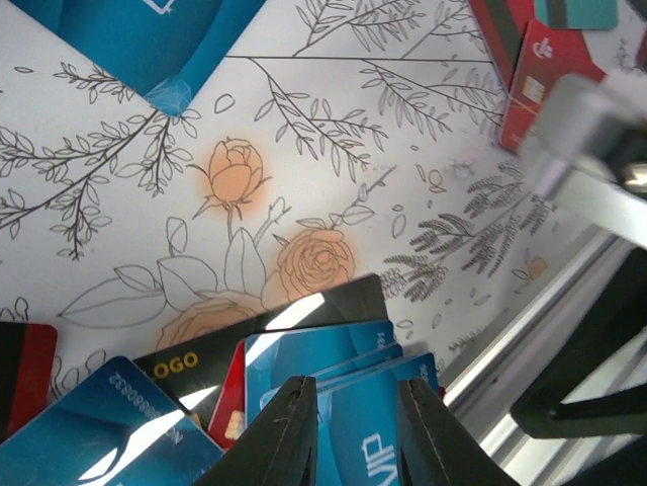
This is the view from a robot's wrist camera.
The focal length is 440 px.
[request] In this photo, does the spot at pixel <184, 242> lie less than 10 centimeters from the point the shot was taken from?
[reply] no
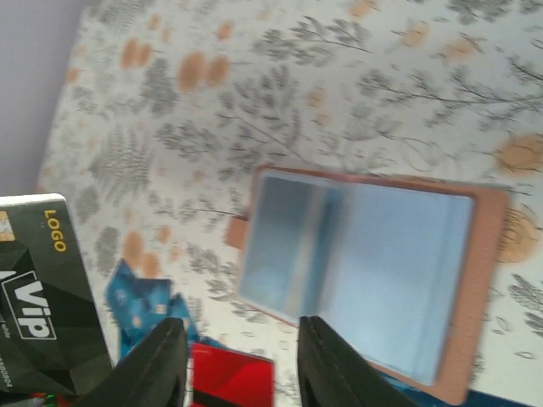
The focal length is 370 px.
[request] In this photo, does the spot at pixel <199, 354> lie less than 65 centimeters from the point the shot was taken from?
[reply] yes
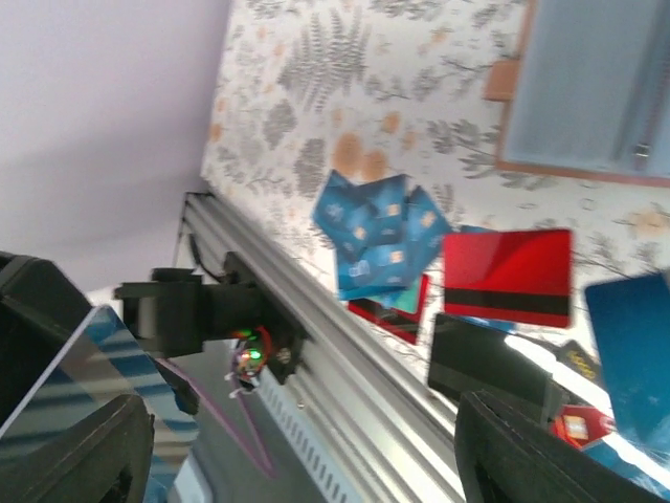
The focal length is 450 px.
[request] In this photo, does the spot at pixel <266, 353> lie less than 29 centimeters from the point the shot was taken from?
[reply] no
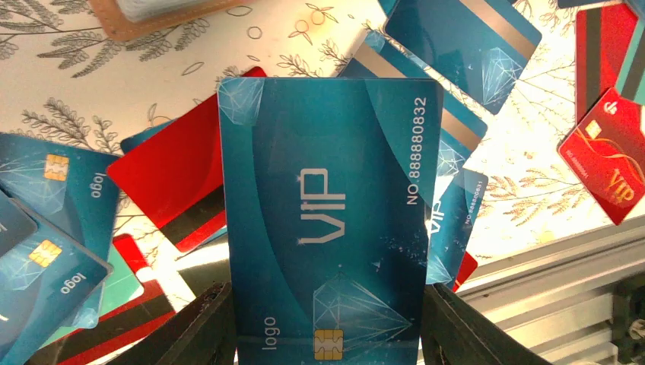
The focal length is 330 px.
[request] In this photo, does the spot at pixel <505, 58> lie less than 7.9 centimeters from the point the shot was taken from?
[reply] no
